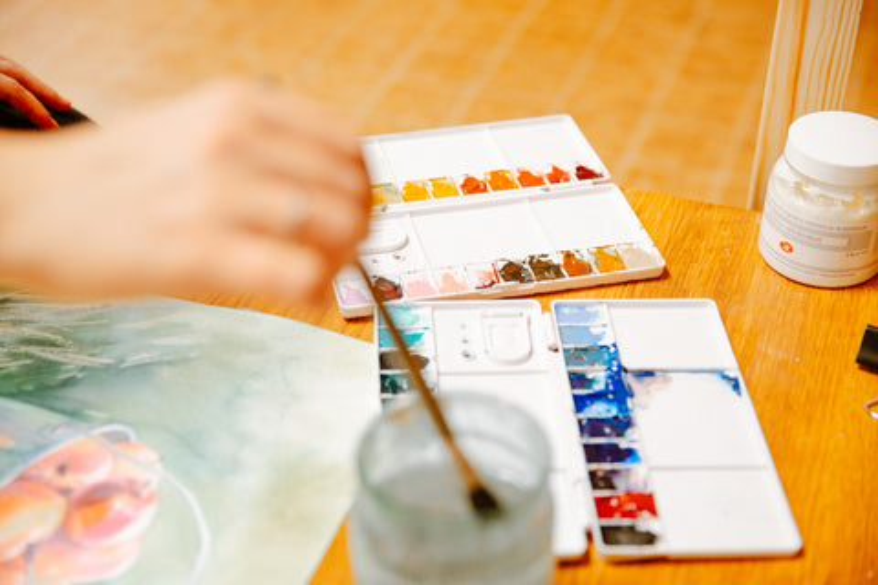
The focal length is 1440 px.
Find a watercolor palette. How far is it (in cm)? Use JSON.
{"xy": [617, 417], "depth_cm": 74.8}
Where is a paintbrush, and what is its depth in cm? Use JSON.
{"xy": [436, 412], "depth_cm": 60.3}
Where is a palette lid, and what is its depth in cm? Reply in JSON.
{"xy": [480, 161], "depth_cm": 93.9}
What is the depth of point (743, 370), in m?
0.788
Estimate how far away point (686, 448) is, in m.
0.734
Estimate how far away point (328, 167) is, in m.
0.591
